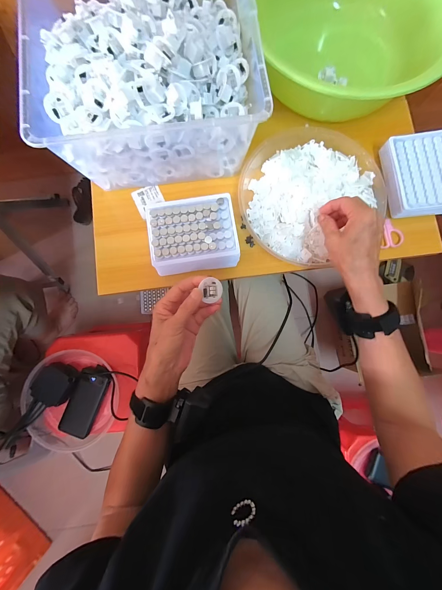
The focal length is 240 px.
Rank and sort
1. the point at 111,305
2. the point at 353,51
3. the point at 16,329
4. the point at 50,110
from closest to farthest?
the point at 50,110 → the point at 353,51 → the point at 16,329 → the point at 111,305

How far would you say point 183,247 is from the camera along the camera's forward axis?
13.93 inches

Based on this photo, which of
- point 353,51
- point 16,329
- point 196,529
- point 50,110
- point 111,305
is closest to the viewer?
point 196,529

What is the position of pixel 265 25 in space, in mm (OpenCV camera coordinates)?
(83, -505, 450)

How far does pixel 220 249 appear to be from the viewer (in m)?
0.357

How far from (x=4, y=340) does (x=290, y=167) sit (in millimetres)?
692

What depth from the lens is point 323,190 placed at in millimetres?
386

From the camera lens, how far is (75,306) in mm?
902

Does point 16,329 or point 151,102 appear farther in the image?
point 16,329

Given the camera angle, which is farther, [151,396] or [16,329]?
[16,329]

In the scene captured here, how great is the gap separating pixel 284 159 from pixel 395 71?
0.278 meters

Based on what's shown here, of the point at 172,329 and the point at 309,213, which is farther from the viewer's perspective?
the point at 309,213

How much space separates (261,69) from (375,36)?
0.327 metres

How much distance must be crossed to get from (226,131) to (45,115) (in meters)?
0.247

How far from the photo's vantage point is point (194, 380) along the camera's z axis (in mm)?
477

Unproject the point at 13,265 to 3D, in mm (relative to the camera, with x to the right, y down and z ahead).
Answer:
(-822, -117, 952)

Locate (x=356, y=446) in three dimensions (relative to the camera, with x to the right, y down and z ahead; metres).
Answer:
(0.330, 0.369, 0.585)

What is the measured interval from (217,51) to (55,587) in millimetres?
619

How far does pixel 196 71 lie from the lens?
0.314 metres

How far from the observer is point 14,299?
54.0 centimetres

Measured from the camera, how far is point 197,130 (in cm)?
31.7

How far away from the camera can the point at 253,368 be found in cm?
45.5

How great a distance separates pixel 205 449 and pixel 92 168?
1.396ft
